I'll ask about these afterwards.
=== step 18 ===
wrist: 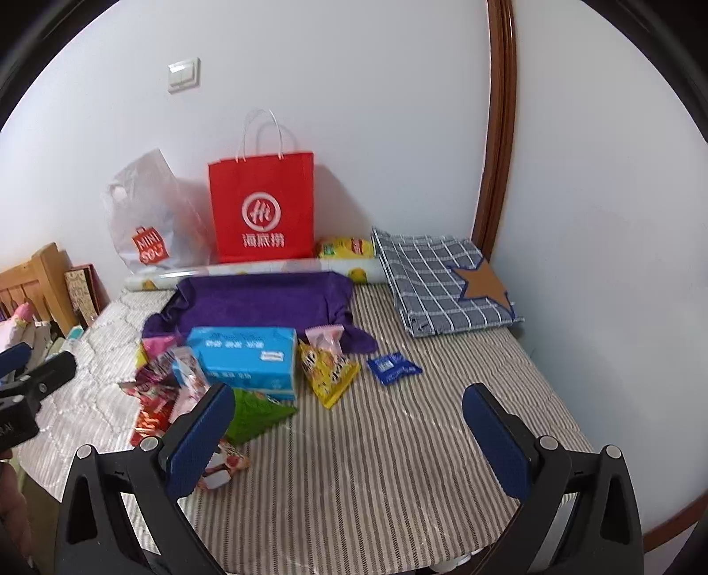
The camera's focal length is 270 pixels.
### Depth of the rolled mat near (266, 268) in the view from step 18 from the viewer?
Around 553 mm.

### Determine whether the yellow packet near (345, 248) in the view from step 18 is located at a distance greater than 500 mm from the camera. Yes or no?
Yes.

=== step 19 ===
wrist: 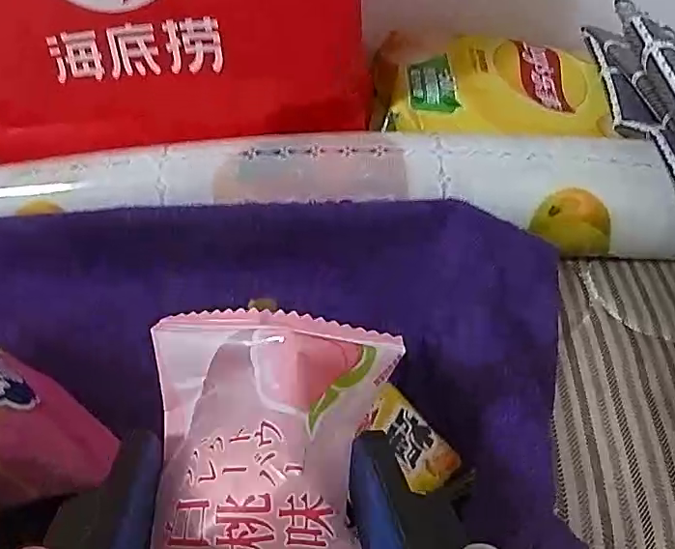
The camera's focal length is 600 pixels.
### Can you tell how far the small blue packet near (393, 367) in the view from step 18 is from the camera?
Around 369 mm.

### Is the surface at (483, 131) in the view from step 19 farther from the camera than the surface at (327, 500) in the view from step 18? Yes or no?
Yes.

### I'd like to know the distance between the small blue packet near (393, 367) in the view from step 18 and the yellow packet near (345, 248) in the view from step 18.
Around 372 mm.

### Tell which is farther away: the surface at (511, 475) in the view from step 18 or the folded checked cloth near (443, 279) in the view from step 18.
The folded checked cloth near (443, 279) in the view from step 18.

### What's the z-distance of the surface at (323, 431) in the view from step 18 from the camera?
Around 293 mm.

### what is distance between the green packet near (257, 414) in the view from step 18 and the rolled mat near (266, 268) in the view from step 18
Around 359 mm.

